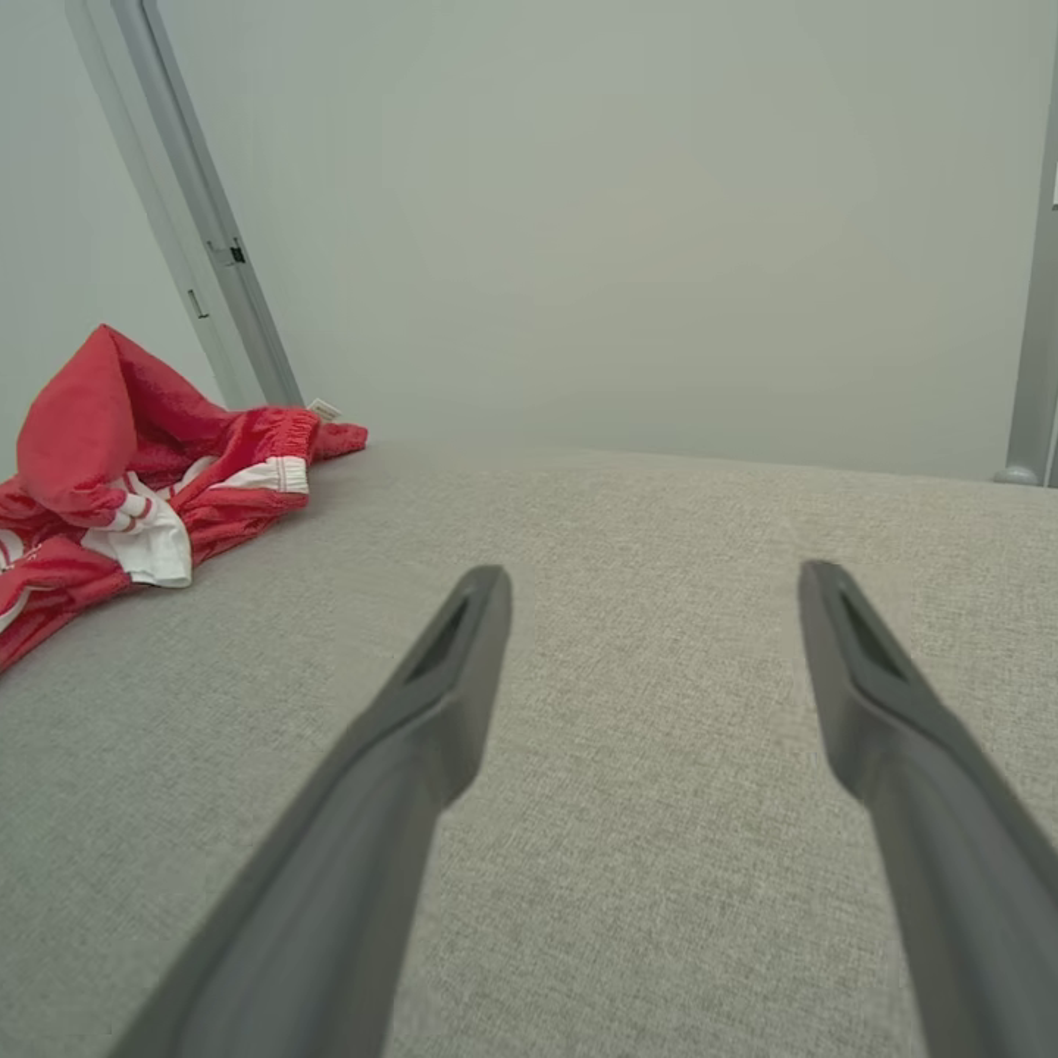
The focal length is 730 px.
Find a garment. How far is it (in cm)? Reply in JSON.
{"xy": [96, 526], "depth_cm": 40.9}
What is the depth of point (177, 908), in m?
0.247
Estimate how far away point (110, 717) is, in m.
0.338
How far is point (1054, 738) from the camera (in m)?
0.244
